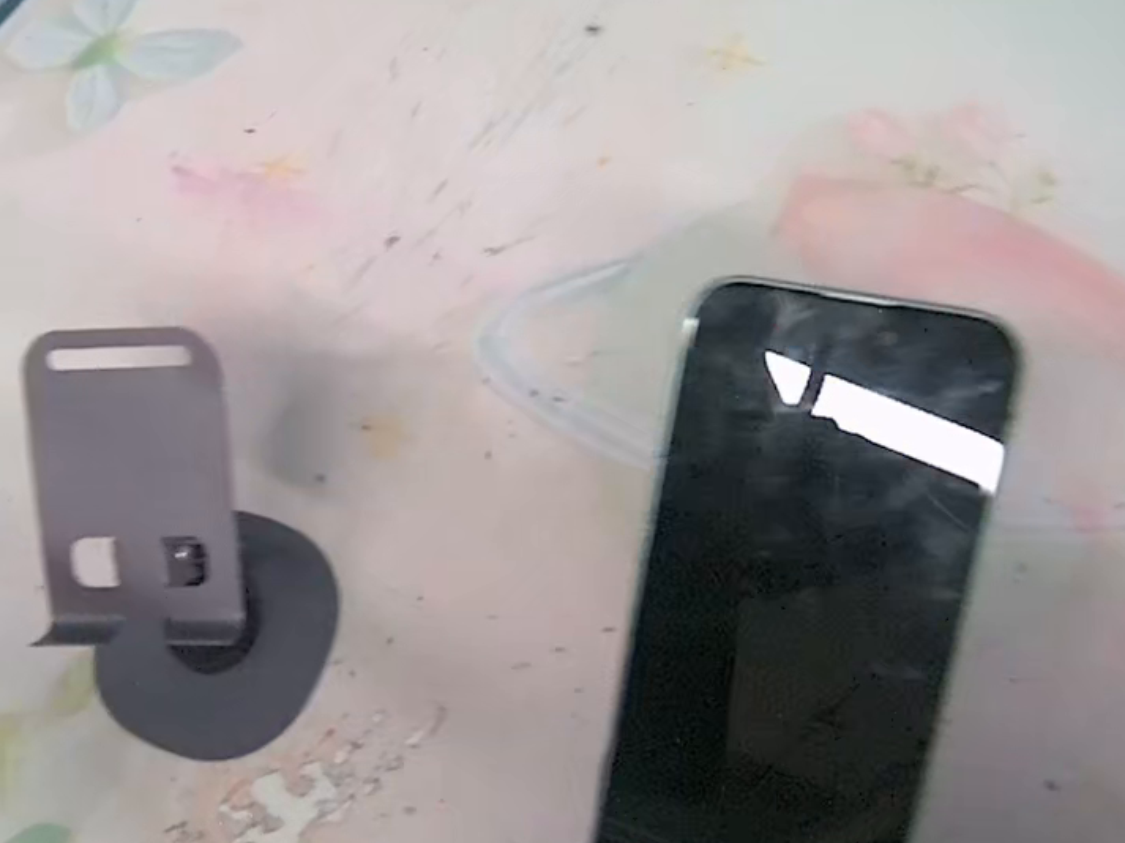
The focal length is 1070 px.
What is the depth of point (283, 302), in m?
0.43
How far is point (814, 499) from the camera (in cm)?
23.6
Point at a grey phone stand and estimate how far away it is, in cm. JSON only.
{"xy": [193, 588], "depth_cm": 30.7}
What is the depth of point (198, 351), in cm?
29.2
